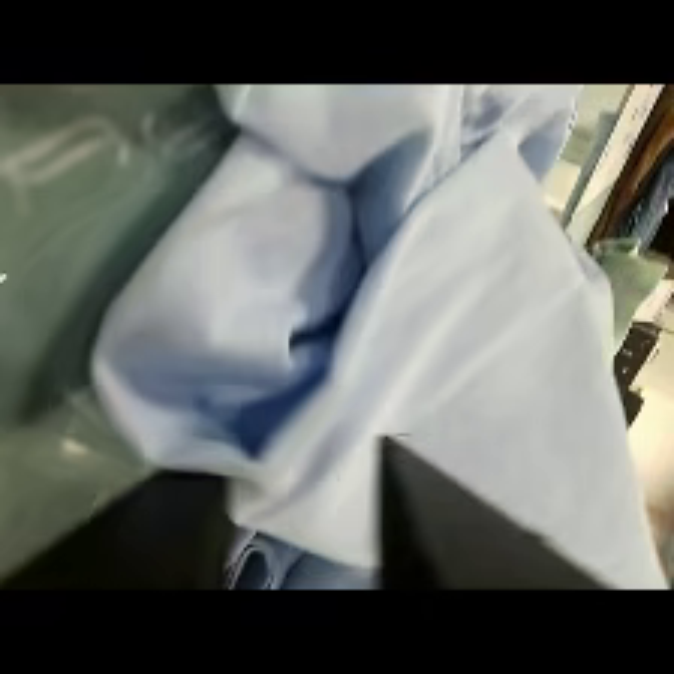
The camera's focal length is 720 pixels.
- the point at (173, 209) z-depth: 15.7 centimetres.
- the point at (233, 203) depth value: 16.5 centimetres.
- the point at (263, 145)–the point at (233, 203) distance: 1.6 centimetres.
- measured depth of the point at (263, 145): 17.0 centimetres.
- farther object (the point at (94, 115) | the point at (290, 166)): The point at (290, 166).
